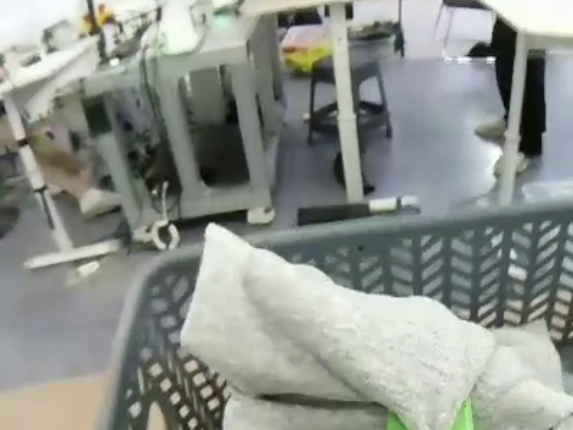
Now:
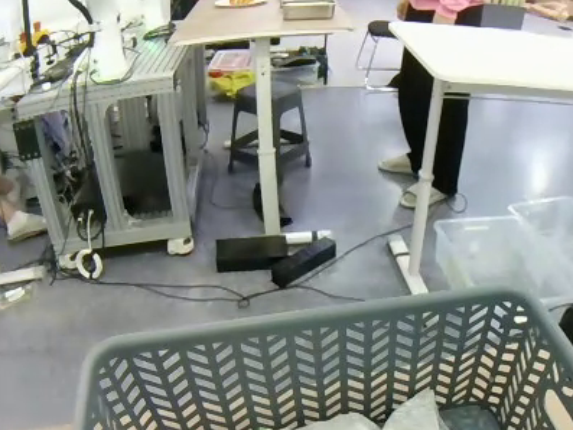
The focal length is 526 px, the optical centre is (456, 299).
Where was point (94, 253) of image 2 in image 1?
[170, 224]
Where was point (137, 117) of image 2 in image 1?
[211, 93]
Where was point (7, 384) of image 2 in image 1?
[80, 357]
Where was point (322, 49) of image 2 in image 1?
[397, 23]
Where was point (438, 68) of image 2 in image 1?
[520, 24]
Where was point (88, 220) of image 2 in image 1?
[163, 192]
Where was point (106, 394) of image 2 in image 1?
[159, 318]
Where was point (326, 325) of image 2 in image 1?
[429, 232]
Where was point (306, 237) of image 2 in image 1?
[390, 204]
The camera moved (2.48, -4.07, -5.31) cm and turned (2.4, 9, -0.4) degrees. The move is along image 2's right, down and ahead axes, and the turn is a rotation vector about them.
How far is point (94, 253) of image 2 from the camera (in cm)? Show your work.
In image 1: (170, 224)
Lens distortion: too large to triangulate
Depth by eye: about 165.7 cm
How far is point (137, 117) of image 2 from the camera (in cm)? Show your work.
In image 1: (211, 93)
Lens distortion: too large to triangulate
Depth by eye: about 204.2 cm
